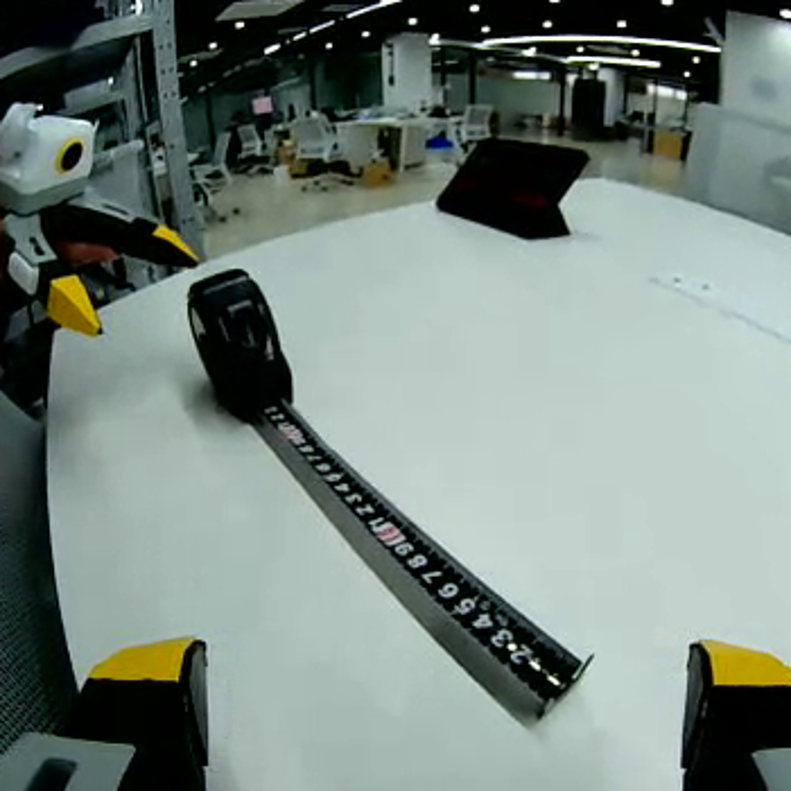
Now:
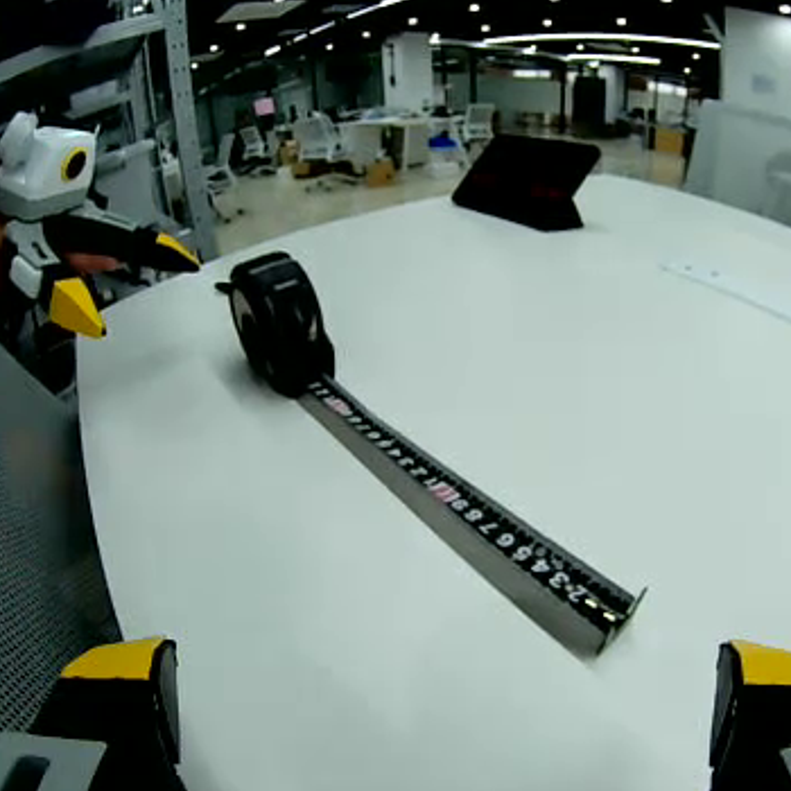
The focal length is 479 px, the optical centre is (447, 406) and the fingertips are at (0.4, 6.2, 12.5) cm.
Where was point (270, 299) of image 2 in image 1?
[222, 320]
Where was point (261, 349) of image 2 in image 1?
[216, 370]
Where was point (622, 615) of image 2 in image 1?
[566, 681]
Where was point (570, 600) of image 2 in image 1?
[512, 661]
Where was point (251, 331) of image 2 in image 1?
[207, 351]
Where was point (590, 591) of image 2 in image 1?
[534, 652]
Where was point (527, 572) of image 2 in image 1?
[467, 629]
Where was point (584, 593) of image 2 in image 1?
[527, 653]
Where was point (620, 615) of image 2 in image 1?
[564, 681]
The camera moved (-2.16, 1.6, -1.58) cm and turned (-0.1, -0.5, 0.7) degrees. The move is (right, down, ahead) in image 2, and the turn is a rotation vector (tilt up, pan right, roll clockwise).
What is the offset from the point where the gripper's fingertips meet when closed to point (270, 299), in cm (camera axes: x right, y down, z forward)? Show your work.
Match in image 1: (222, 320)
Lens distortion: too large to triangulate
Depth by eye ≈ 28.8 cm
Right of the camera ≈ -11.4 cm
Down from the camera ≈ -6.9 cm
Offset = (right, down, depth) − fingertips = (-11.4, -6.9, 28.8) − (0.4, 6.2, 12.5) = (-11.8, -13.1, 16.3) cm
If I closed now, would that point be between the fingertips? no
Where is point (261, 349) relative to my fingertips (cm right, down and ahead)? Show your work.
Match in image 1: (216, 370)
Lens distortion: too large to triangulate
Depth by eye ≈ 30.3 cm
Right of the camera ≈ -12.5 cm
Down from the camera ≈ -3.9 cm
Offset = (right, down, depth) − fingertips = (-12.5, -3.9, 30.3) − (0.4, 6.2, 12.5) = (-12.9, -10.1, 17.8) cm
If I closed now, would that point be between the fingertips? no
